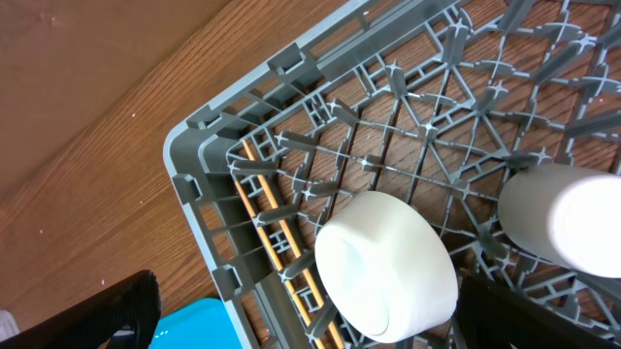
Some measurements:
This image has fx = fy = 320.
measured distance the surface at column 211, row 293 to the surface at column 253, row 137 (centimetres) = 20.9
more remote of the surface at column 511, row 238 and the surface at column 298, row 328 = surface at column 298, row 328
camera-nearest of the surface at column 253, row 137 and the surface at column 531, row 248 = surface at column 531, row 248
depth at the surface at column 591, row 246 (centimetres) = 17.4
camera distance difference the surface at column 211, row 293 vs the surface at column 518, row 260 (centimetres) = 12.6
